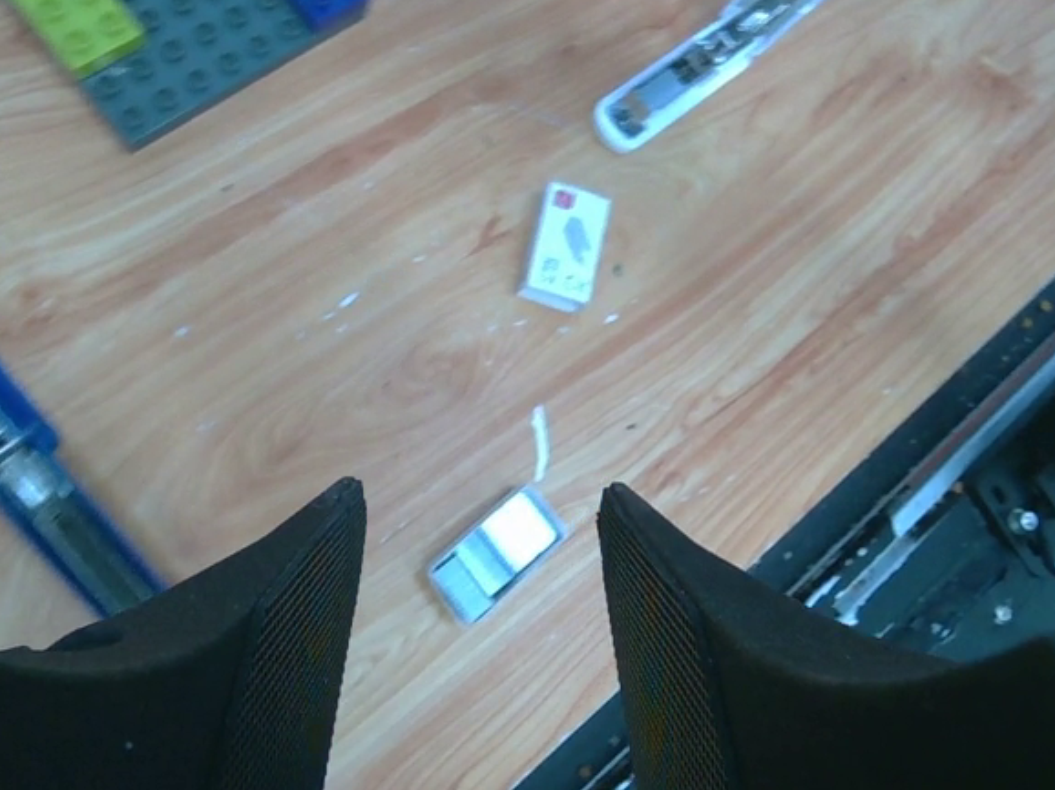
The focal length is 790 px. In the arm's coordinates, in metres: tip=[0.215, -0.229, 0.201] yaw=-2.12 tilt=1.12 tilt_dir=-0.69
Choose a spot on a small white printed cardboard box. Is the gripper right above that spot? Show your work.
Small white printed cardboard box: at (574, 216)
Where the gripper would land: (354, 535)
Error right in the picture: about 0.090 m
Error up in the picture: about 0.149 m
Picture right, in the arm's axes = (cos(yaw), sin(yaw)) = (cos(-2.12), sin(-2.12)) = (-0.522, -0.853)
Picture up, in the arm's axes = (-sin(yaw), cos(yaw)) = (0.853, -0.522)
Move = error right * picture right + error up * picture up = 0.090 * (-0.522, -0.853) + 0.149 * (0.853, -0.522) = (0.080, -0.155) m
New position = tip + move = (0.215, -0.229) + (0.080, -0.155) = (0.295, -0.384) m
Distance to move = sqrt(0.080^2 + (-0.155)^2) = 0.174 m
Lined up (within 0.02 m)? 0.174 >= 0.02, so no
